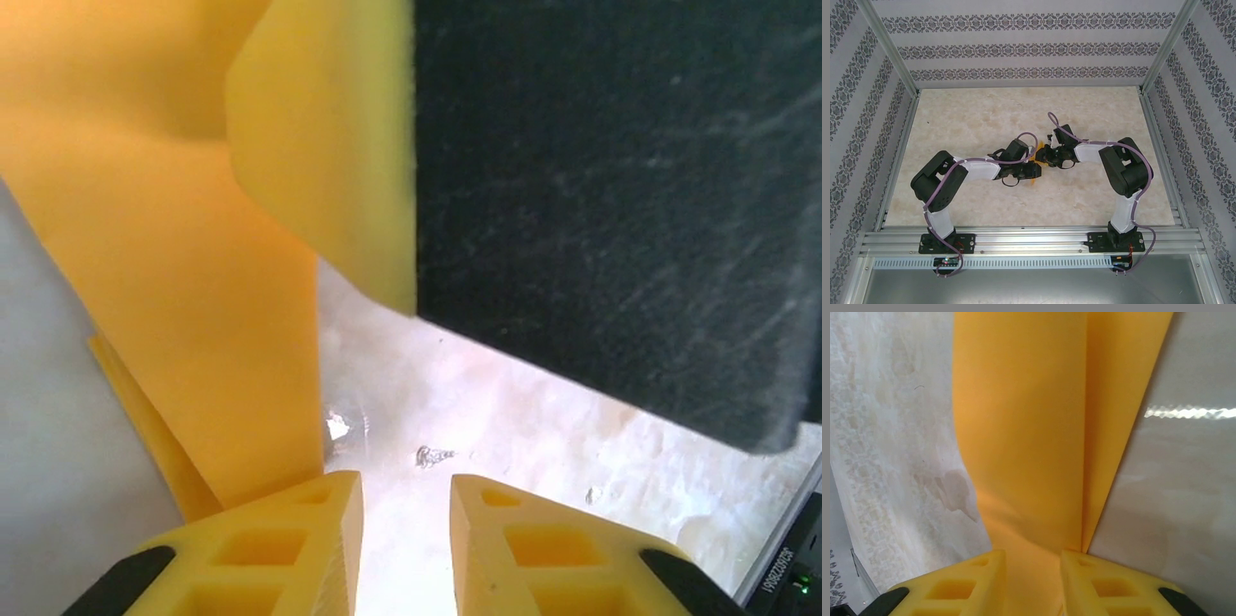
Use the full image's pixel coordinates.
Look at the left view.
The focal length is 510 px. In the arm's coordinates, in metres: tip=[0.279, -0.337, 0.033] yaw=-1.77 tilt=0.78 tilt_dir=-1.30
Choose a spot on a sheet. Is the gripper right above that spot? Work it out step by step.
Sheet: pixel (167, 258)
Spot straight below the gripper: (351, 465)
Gap right in the image ≈ -0.035 m
Gap up in the image ≈ 0.044 m
Image right, in the arm's axes = (cos(yaw), sin(yaw)) = (cos(-1.77), sin(-1.77)) = (-0.198, -0.980)
Image up, in the arm's axes = (-sin(yaw), cos(yaw)) = (0.980, -0.198)
Move = gap right × image right + gap up × image up = -0.035 × (-0.198, -0.980) + 0.044 × (0.980, -0.198) = (0.050, 0.026) m
New position = tip + move = (0.279, -0.337) + (0.050, 0.026) = (0.329, -0.311) m
Length of the move = √(0.050² + 0.026²) = 0.056 m
Lined up (within 0.02 m)? 0.056 ≥ 0.02, so no
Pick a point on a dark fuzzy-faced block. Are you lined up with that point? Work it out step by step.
Dark fuzzy-faced block: pixel (604, 192)
Spot straight below the gripper: (351, 465)
Gap right in the image ≈ -0.026 m (as if seen from straight overhead; perspective puts the point's pixel right of the landing spot)
Gap up in the image ≈ 0.050 m
Image right, in the arm's axes = (cos(yaw), sin(yaw)) = (cos(-1.77), sin(-1.77)) = (-0.198, -0.980)
Image up, in the arm's axes = (-sin(yaw), cos(yaw)) = (0.980, -0.198)
Move = gap right × image right + gap up × image up = -0.026 × (-0.198, -0.980) + 0.050 × (0.980, -0.198) = (0.054, 0.016) m
New position = tip + move = (0.279, -0.337) + (0.054, 0.016) = (0.333, -0.321) m
Length of the move = √(0.054² + 0.016²) = 0.056 m
Lined up (within 0.02 m)? 0.056 ≥ 0.02, so no
